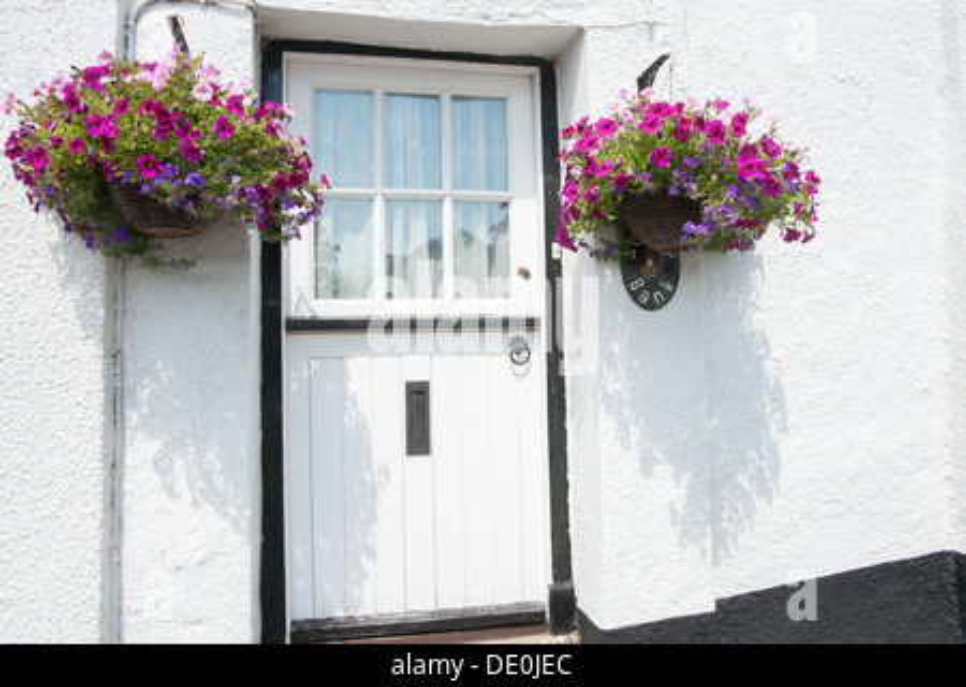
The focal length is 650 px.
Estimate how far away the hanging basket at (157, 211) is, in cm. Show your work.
Endpoints: (109, 186), (215, 223)
Physical size ≈ 36.9 cm
Size in pixels = √((215 − 109)² + (223 − 186)²) = 112 px
Depth = focal length × physical size / size in pixels = 650 × 36.9 / 112 = 214.2 cm
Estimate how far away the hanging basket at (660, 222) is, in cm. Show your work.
Endpoints: (620, 218), (700, 218)
Physical size ≈ 29.3 cm
Size in pixels = 700 − 620 = 80 px
Depth = focal length × physical size / size in pixels = 650 × 29.3 / 80 = 238.1 cm
